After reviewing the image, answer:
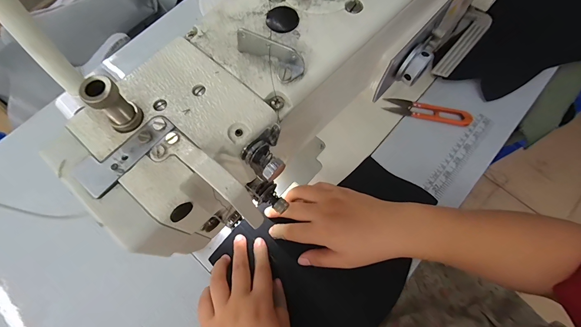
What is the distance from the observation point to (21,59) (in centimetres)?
53.3

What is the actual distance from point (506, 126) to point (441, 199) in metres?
0.16

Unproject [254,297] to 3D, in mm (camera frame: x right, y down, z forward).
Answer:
(-37, 136, 303)

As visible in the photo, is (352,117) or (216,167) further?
(352,117)

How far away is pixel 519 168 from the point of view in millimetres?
1168

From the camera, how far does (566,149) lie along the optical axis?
46.15 inches

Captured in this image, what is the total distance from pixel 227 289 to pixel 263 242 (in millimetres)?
69

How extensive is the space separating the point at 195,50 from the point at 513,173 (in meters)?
1.36

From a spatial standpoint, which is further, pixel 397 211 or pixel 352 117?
pixel 352 117

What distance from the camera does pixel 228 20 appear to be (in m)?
0.20

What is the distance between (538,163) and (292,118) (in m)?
1.24

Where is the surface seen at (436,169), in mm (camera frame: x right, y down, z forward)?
(194, 8, 397)

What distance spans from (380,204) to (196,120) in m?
0.23

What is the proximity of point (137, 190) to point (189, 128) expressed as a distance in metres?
0.04

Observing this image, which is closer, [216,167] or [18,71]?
[216,167]

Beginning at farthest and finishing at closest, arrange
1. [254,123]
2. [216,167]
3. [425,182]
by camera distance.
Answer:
[425,182], [254,123], [216,167]

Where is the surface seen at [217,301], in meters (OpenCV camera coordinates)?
(-0.074, 0.140, 0.304)

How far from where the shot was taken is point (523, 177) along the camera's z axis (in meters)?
1.17

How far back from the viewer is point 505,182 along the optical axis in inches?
46.07

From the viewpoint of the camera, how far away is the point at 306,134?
1.343 feet

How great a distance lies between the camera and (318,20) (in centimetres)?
19.4

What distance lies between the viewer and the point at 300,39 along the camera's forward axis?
0.19 metres

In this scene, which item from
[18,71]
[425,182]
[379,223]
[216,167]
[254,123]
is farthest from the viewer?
[18,71]
